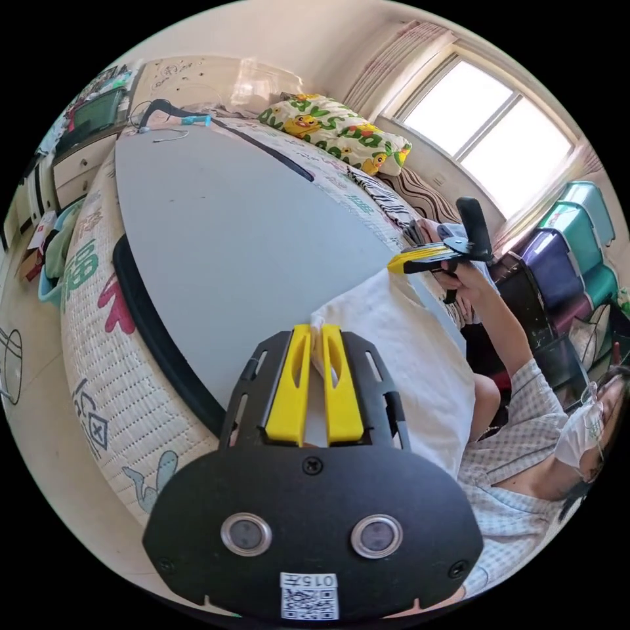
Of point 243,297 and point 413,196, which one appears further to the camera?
point 413,196

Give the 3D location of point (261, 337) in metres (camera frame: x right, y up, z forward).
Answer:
(-0.059, -0.017, 0.185)

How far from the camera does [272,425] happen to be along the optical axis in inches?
2.47

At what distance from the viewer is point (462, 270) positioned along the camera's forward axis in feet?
0.759

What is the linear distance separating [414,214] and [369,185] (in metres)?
0.523

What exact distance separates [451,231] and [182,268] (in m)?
0.733

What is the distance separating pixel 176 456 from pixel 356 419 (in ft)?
0.526

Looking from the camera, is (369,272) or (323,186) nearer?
(369,272)

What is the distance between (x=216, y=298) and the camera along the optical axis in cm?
18.3

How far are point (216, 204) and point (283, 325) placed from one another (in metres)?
0.252

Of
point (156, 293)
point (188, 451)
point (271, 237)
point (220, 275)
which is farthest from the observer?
point (271, 237)

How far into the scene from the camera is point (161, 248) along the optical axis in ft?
0.572

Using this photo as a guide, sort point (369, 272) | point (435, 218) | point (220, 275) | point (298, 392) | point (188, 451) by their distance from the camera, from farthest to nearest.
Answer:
1. point (435, 218)
2. point (369, 272)
3. point (220, 275)
4. point (188, 451)
5. point (298, 392)

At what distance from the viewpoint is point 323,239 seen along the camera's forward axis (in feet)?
1.052

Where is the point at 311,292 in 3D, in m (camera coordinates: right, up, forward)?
(-0.009, 0.039, 0.244)

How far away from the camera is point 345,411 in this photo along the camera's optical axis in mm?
69

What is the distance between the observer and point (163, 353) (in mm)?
135

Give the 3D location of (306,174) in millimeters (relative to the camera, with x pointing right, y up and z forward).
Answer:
(-38, 493, 501)

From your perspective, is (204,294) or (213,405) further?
(204,294)

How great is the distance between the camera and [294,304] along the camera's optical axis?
0.733ft

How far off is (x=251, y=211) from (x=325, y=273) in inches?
6.97

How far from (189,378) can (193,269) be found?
0.414ft

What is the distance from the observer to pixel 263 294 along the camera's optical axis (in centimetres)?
21.1
